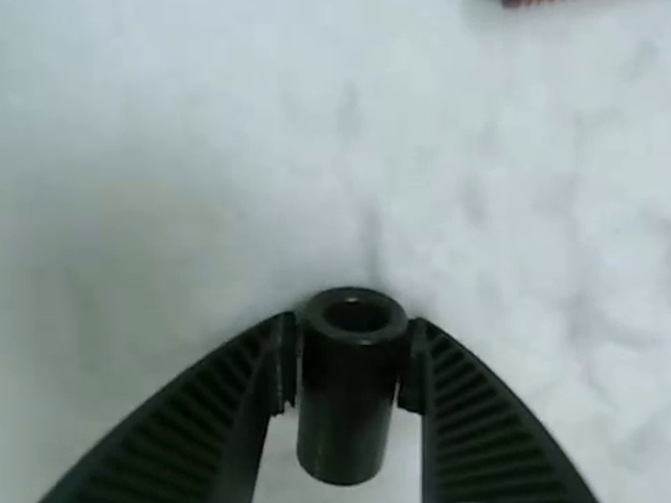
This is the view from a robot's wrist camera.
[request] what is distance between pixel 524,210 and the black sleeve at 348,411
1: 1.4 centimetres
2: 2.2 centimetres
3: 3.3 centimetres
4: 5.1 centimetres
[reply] 4
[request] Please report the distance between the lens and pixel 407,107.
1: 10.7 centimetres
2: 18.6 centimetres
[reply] 1
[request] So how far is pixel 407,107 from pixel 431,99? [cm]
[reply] 0.4 centimetres
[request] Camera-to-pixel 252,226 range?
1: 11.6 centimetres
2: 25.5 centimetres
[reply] 1
